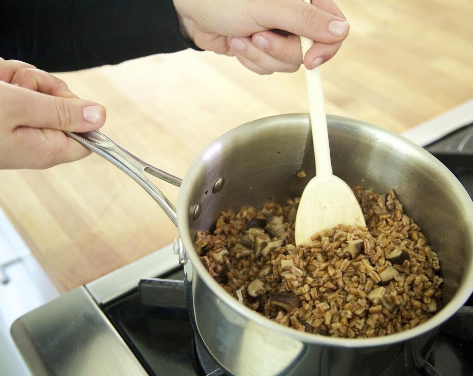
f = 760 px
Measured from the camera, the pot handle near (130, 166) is 49.4 centimeters away.
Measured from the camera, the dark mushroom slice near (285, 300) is 49.9 centimeters away.
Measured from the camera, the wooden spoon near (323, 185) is 54.2 centimeters away.
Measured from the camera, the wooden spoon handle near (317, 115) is 53.1 centimeters away.
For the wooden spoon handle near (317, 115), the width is 1.1 centimeters.
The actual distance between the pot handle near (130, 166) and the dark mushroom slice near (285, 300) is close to 13.3 centimeters.
